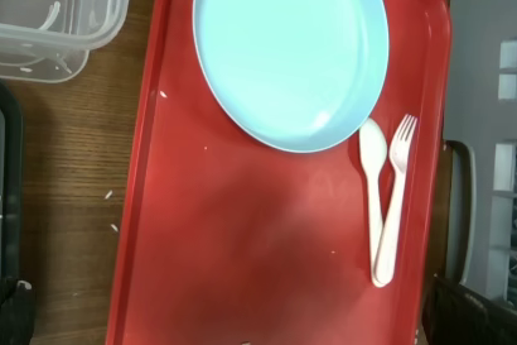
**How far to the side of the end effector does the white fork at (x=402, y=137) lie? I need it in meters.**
Right: 0.17 m

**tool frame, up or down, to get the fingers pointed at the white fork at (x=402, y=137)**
Down

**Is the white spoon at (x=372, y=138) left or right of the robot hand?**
Right

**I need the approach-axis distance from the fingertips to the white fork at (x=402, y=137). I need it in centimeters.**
Approx. 29 cm

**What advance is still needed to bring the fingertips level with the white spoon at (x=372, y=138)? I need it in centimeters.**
Approx. 27 cm

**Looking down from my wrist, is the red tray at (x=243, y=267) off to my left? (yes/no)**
No

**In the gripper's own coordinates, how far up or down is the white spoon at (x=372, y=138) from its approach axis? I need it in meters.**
Down: 0.08 m

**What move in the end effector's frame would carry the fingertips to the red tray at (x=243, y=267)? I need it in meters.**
Right: 0.01 m, down: 0.15 m, forward: 0.18 m

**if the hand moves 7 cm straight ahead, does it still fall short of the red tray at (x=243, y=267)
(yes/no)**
Yes

